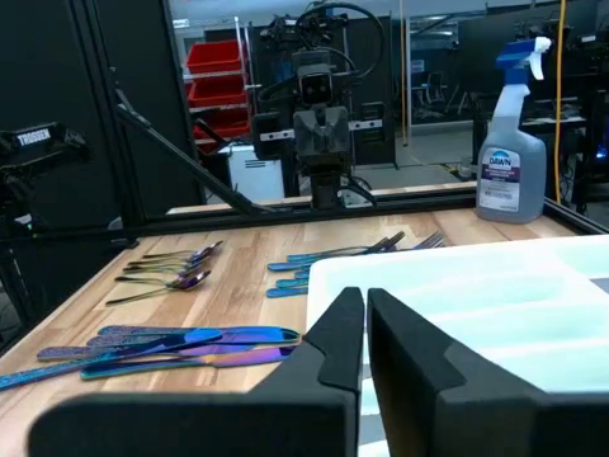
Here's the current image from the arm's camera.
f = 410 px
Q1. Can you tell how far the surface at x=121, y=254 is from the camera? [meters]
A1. Approx. 0.71 meters.

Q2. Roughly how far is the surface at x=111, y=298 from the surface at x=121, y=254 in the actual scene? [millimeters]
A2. Approx. 172 millimeters.

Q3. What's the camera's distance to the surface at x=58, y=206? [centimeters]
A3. Approx. 88 centimeters.

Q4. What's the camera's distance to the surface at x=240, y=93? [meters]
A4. Approx. 4.46 meters.

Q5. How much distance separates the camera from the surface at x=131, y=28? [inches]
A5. Approx. 59 inches.

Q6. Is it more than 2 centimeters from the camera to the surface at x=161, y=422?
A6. Yes.

